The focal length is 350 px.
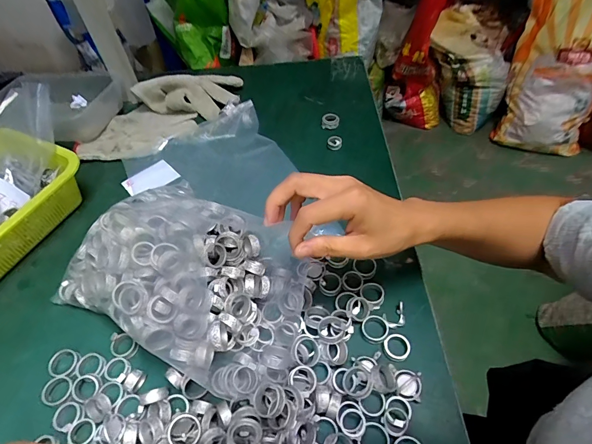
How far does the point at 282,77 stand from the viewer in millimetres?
653

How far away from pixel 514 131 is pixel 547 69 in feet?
0.820

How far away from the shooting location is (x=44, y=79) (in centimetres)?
64.3

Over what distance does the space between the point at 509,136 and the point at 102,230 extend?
166.3 centimetres

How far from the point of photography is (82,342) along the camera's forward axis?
0.383 meters

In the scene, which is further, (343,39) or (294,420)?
(343,39)

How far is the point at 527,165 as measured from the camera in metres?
1.519

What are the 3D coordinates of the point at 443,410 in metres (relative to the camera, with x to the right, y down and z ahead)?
(0.134, 0.171, 0.320)

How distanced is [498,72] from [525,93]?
0.140 m

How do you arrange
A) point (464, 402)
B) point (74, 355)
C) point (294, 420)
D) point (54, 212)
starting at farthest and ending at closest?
point (464, 402), point (54, 212), point (74, 355), point (294, 420)

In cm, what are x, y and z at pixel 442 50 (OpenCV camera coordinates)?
(63.6, -74.6, 152.9)

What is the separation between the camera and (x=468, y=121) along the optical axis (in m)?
1.630

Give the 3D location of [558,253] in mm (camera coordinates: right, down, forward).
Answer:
(247, 30, 330)

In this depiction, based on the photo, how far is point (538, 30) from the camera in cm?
126.1

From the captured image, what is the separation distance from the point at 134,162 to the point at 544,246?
55.4 centimetres

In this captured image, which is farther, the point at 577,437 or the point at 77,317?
the point at 77,317

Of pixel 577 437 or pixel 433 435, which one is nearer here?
pixel 577 437

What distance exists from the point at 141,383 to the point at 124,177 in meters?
0.314

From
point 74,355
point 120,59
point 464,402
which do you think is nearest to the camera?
point 74,355

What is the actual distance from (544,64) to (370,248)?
5.016 ft

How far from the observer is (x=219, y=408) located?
317 mm

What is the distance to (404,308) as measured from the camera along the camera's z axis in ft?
1.239

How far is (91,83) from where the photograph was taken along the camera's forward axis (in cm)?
65.6
